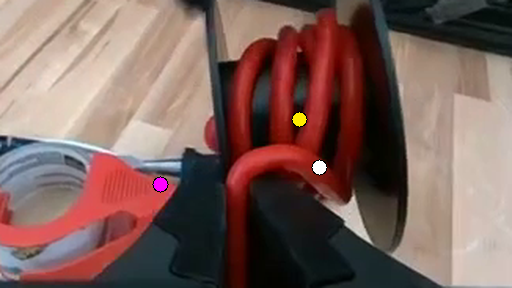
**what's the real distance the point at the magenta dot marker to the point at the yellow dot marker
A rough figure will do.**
~221 mm

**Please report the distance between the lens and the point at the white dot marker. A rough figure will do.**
~101 mm

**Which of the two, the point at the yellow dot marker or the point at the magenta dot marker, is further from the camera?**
the point at the magenta dot marker

